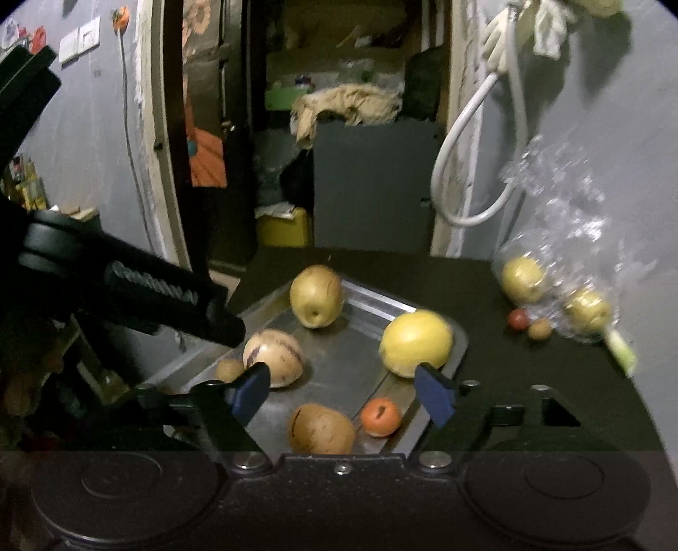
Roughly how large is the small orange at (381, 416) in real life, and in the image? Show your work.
Actual span ≈ 3.0 cm
Edges: (365, 433), (395, 403)
Span in the image = √((395 − 365)² + (433 − 403)²) = 42 px
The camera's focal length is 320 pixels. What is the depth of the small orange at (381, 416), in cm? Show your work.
Distance = focal length × actual span / span in the image = 320 × 3.0 / 42 = 22.9 cm
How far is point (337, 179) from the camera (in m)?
1.03
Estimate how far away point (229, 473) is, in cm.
5.0
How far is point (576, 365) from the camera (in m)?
0.27
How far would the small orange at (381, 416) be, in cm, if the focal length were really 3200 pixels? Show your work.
Distance = focal length × actual span / span in the image = 3200 × 3.0 / 42 = 228.6 cm
